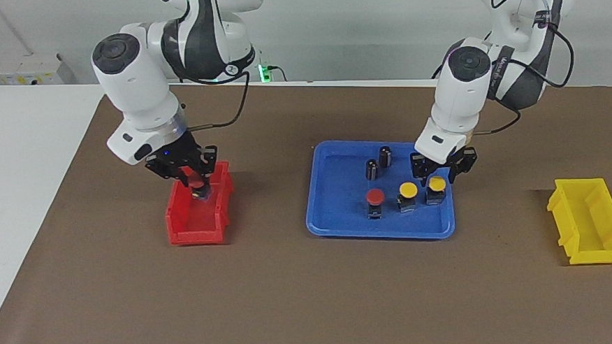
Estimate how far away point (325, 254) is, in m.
0.938
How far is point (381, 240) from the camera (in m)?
0.961
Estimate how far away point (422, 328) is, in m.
0.853
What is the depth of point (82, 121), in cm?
114.0
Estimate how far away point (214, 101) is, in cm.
119.9
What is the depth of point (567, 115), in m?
1.184
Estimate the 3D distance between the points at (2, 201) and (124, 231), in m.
0.312
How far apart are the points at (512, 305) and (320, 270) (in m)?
0.406
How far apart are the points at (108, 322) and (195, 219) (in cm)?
25.8
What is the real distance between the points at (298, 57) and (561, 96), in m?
1.162
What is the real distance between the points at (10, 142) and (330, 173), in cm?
82.4
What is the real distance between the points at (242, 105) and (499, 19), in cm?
75.9
